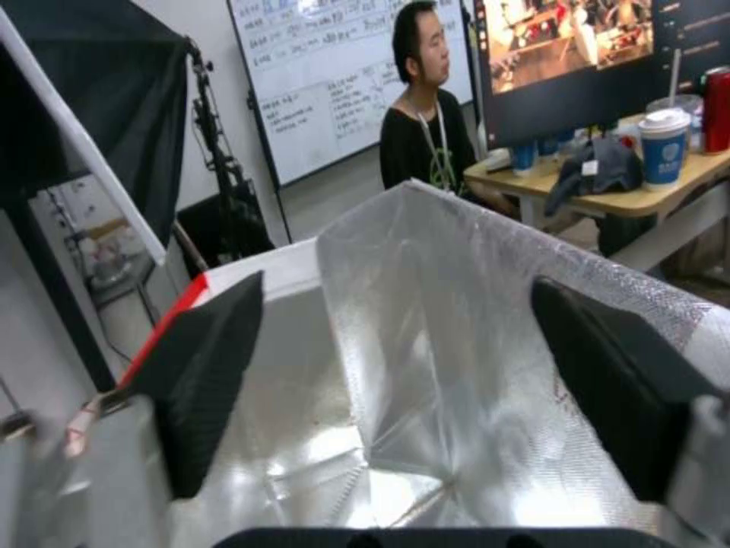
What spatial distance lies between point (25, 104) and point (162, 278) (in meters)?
1.023

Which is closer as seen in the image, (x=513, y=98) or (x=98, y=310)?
(x=513, y=98)

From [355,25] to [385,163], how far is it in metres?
1.058

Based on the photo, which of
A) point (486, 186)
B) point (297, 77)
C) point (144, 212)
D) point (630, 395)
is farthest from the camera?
point (297, 77)

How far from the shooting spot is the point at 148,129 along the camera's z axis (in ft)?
3.382

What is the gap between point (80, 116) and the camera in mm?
911

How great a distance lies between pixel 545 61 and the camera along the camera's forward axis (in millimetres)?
1065

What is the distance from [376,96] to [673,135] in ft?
6.296

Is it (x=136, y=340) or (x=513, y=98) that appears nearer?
(x=513, y=98)

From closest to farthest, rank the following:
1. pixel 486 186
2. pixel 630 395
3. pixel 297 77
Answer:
1. pixel 630 395
2. pixel 486 186
3. pixel 297 77

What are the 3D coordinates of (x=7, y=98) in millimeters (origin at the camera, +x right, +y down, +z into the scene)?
(-886, -330, 904)

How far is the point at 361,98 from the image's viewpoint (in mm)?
2477

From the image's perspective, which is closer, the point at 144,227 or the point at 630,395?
the point at 630,395

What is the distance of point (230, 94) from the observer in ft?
7.582

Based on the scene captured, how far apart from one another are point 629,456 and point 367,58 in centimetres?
260.4

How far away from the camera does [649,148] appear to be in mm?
870

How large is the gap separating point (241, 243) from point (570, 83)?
1559 millimetres

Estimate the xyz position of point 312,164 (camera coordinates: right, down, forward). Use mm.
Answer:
(-366, -556, 2451)

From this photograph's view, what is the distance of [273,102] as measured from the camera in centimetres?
229.6

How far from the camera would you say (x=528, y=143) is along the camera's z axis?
44.62 inches

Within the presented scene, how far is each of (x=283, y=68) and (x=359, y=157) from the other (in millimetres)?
720

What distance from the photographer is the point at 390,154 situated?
1.698 m

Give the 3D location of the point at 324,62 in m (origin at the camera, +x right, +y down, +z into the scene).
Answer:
(-0.274, -1.027, 2.348)
